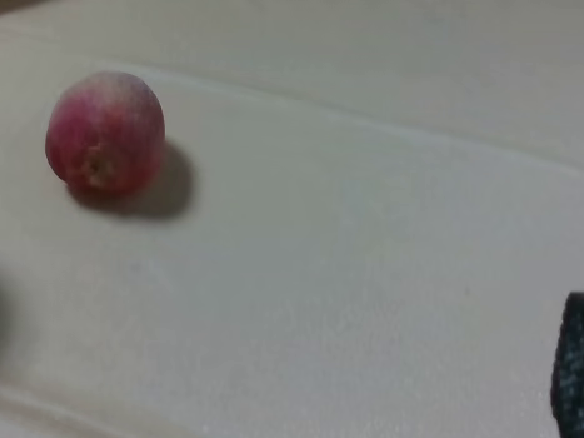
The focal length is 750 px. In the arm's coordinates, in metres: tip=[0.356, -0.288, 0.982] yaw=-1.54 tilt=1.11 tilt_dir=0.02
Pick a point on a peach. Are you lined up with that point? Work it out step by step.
Peach: at (105, 134)
Where the gripper would land if it went straight down: below the image
Gap right in the image ≈ -0.073 m
Gap up in the image ≈ 0.230 m
Image right, in the arm's axes = (cos(yaw), sin(yaw)) = (cos(-1.54), sin(-1.54)) = (0.031, -1.000)
Image up, in the arm's axes = (-sin(yaw), cos(yaw)) = (1.000, 0.031)
Move = gap right * image right + gap up * image up = -0.073 * (0.031, -1.000) + 0.230 * (1.000, 0.031) = (0.228, 0.080) m
New position = tip + move = (0.356, -0.288) + (0.228, 0.080) = (0.584, -0.208) m
Length of the move = sqrt(0.228^2 + 0.080^2) = 0.242 m
Lined up (within 0.02 m)? 0.242 >= 0.02, so no
